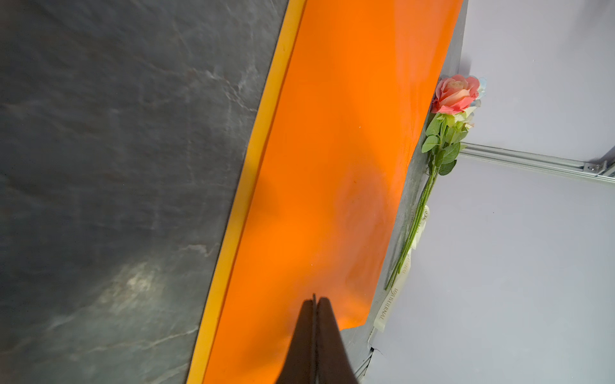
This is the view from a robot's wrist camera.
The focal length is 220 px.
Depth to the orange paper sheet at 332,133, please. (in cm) 15.3 centimeters
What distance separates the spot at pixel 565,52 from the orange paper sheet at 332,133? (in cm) 59.1 centimeters
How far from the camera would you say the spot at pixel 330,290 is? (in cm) 22.5 centimeters
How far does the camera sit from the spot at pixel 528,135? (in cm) 61.4 centimeters
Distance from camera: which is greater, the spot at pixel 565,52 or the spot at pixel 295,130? the spot at pixel 565,52
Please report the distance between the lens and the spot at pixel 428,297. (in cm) 69.2 centimeters
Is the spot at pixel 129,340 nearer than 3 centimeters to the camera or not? no
